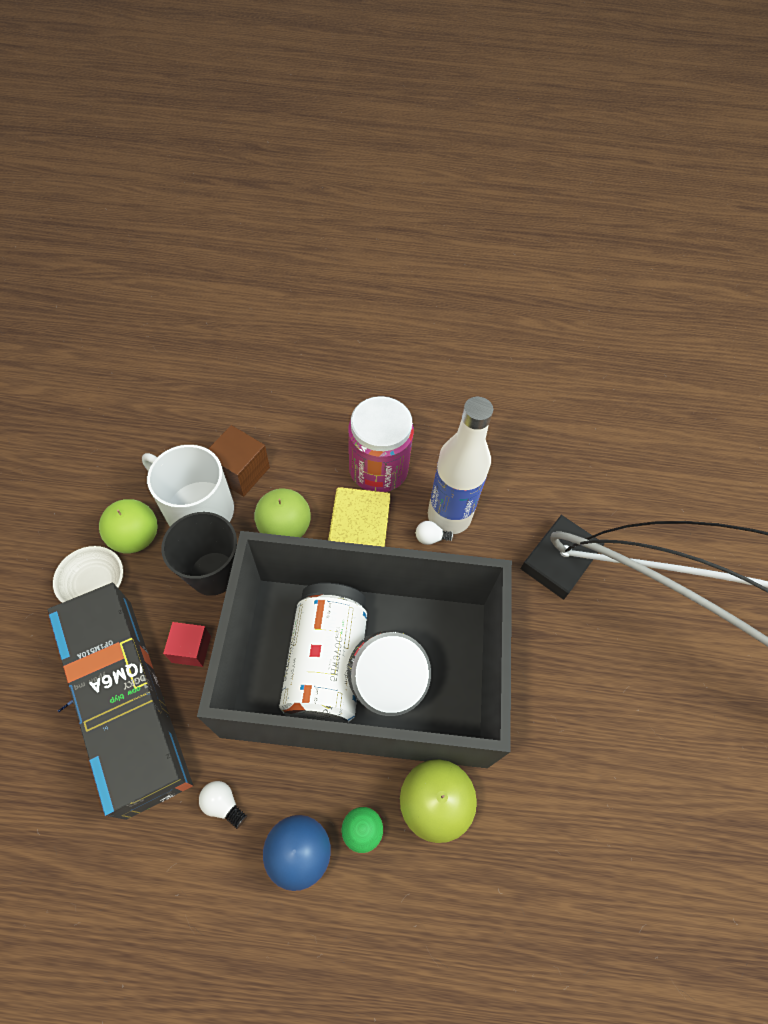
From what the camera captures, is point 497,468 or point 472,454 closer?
point 472,454

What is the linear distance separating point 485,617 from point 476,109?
3.608 feet

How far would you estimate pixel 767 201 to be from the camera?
1.218m

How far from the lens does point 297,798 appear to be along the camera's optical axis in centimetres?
69.4

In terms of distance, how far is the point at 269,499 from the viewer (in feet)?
2.613

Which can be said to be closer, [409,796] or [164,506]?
[409,796]

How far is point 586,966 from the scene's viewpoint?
2.074ft

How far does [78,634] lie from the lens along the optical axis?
0.701 m

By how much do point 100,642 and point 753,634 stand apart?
27.41 inches

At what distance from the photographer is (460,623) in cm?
79.2

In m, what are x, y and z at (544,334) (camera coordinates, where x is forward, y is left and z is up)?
(1.032, -0.257, 0.284)

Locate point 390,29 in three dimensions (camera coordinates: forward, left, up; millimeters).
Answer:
(1462, -15, 1094)

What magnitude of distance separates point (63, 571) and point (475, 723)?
528 millimetres

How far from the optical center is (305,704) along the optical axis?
2.169ft

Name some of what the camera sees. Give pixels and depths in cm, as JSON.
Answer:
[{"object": "mug", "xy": [188, 483], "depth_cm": 86.7}, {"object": "bowl", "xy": [86, 572], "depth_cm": 80.3}]

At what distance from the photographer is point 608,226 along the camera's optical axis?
1.165 meters

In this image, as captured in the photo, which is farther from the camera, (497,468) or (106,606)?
(497,468)

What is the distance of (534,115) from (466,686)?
1.184 metres
